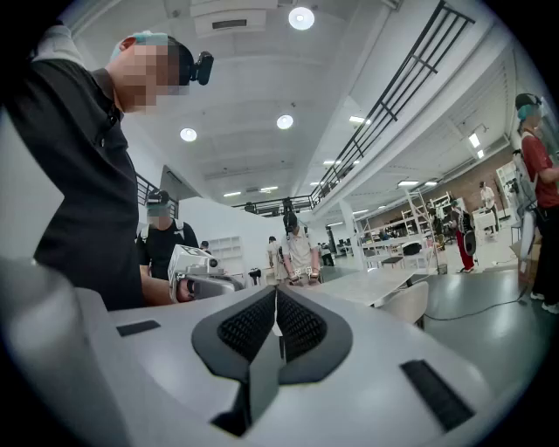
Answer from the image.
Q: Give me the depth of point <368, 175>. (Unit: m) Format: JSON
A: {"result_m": 2.825}
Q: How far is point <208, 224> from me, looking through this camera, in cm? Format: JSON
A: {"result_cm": 431.1}
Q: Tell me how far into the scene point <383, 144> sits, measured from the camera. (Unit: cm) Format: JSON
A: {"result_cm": 206.3}
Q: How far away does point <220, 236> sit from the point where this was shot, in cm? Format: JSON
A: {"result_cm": 426.7}
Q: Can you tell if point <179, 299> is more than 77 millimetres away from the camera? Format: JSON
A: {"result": true}
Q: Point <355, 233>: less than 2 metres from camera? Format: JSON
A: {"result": false}
